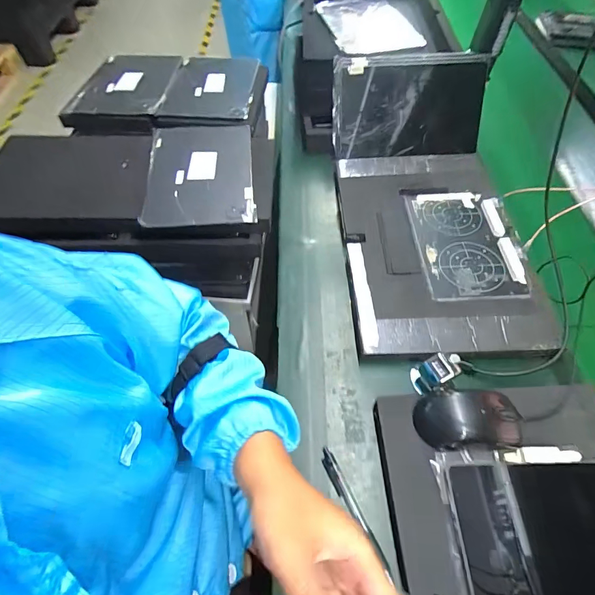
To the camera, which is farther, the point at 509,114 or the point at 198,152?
the point at 509,114

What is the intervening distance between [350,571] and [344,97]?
0.67 metres

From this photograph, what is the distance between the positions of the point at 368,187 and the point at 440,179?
12.2 cm

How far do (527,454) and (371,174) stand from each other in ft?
1.55

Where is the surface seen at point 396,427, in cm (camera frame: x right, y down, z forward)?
(11.3, 14.8, 41.6)

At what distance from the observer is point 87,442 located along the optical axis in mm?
230

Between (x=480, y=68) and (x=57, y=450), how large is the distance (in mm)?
785

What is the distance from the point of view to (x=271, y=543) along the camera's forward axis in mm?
241

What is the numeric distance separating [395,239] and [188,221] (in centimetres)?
30.9

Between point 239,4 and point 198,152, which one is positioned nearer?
point 198,152

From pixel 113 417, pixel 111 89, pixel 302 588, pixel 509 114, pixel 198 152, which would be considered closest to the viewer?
pixel 302 588

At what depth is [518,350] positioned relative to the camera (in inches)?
18.04

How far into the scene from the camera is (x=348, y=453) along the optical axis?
1.375 ft

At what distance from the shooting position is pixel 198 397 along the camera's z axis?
32.6 centimetres

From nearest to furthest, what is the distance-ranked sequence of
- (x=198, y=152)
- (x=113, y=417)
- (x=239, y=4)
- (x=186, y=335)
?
(x=113, y=417)
(x=186, y=335)
(x=198, y=152)
(x=239, y=4)

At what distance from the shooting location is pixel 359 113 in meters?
0.64

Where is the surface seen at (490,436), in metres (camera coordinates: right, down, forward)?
(0.200, 0.143, 0.378)

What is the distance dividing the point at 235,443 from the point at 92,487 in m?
0.11

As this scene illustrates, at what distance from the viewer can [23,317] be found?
214 millimetres

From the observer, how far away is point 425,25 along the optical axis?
2.645 feet

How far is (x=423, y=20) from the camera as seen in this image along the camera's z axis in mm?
818

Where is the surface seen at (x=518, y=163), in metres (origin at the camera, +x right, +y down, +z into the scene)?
(0.825, -0.501, 1.365)

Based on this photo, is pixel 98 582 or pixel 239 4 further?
pixel 239 4
